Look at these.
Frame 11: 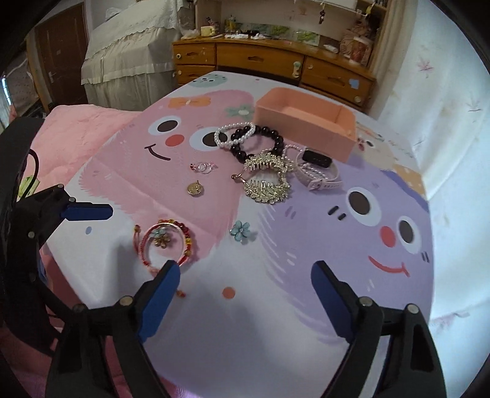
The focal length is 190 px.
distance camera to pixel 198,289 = 170 mm
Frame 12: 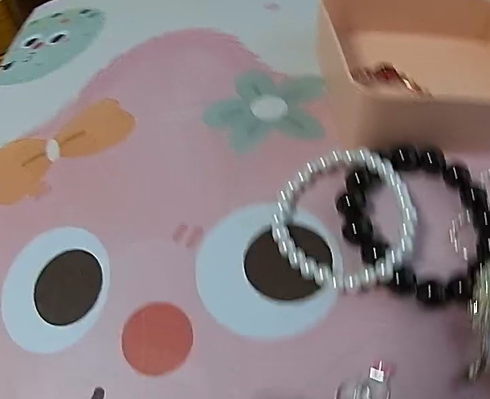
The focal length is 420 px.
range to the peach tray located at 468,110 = 191 mm
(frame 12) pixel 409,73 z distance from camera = 264 mm
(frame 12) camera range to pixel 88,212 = 220 mm
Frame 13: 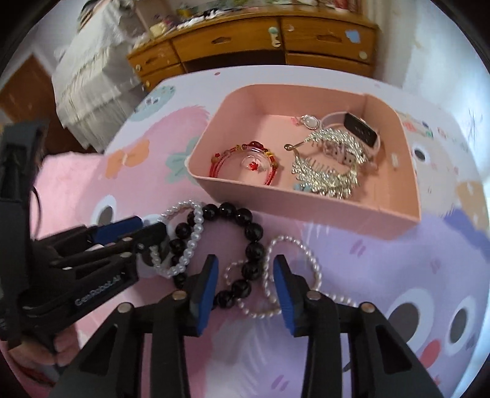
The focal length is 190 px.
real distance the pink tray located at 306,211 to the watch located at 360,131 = 113 mm
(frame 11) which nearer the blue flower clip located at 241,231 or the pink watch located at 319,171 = the blue flower clip
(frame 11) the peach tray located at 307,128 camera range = 262 mm
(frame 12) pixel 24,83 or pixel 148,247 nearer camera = pixel 148,247
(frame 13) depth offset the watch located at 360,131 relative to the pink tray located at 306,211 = 30 mm
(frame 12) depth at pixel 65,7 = 375 mm
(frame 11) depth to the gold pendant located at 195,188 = 232 mm
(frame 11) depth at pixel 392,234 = 209 mm
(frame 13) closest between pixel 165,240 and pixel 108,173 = pixel 165,240
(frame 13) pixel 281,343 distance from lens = 108 mm
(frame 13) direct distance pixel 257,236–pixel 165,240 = 92 mm
